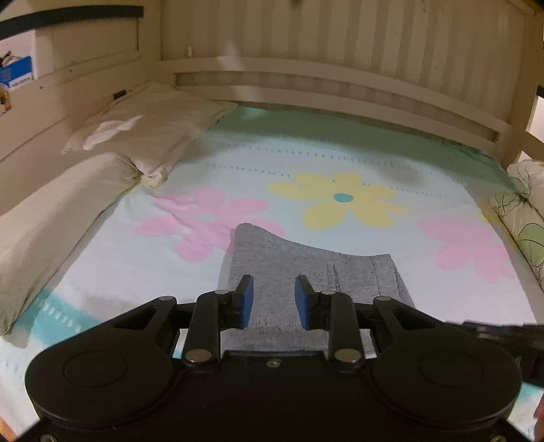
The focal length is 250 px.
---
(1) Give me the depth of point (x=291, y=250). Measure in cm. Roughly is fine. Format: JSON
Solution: {"value_cm": 44}
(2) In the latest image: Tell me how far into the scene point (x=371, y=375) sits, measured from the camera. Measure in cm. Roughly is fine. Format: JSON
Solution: {"value_cm": 5}
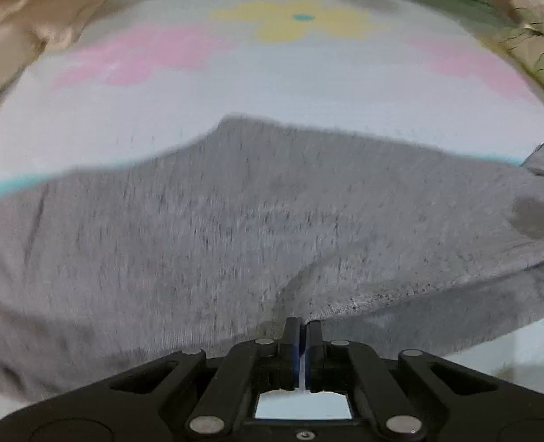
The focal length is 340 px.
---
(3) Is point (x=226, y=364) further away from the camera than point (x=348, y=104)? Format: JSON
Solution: {"value": false}
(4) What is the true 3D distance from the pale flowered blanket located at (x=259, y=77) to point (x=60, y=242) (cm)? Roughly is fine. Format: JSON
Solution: {"value_cm": 30}
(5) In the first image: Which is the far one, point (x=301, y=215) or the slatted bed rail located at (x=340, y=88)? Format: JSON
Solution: {"value": "slatted bed rail located at (x=340, y=88)"}
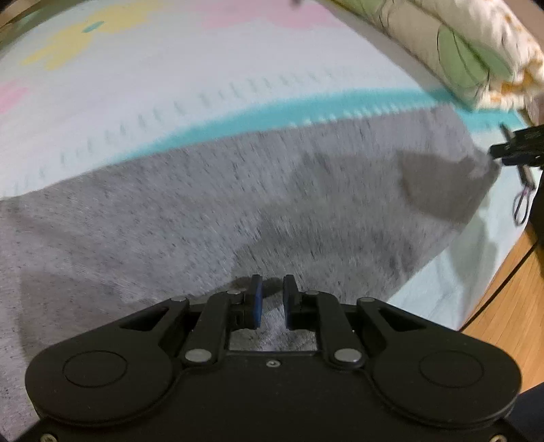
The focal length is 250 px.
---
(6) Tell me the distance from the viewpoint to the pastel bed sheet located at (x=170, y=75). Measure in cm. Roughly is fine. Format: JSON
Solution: {"value_cm": 23}
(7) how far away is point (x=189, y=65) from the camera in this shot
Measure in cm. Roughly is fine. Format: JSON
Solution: {"value_cm": 25}
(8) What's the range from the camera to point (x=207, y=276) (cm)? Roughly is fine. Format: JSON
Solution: {"value_cm": 16}
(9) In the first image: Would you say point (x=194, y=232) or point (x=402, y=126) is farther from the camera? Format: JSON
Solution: {"value": "point (x=402, y=126)"}
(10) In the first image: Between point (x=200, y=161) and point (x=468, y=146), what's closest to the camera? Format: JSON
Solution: {"value": "point (x=200, y=161)"}
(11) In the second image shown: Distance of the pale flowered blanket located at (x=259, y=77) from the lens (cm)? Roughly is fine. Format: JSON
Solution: {"value_cm": 40}
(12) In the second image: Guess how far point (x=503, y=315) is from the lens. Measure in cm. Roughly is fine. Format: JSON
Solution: {"value_cm": 21}
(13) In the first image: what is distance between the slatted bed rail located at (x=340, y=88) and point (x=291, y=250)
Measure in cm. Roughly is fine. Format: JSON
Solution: {"value_cm": 83}
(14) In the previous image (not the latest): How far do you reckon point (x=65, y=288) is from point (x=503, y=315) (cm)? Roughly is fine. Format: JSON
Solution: {"value_cm": 32}
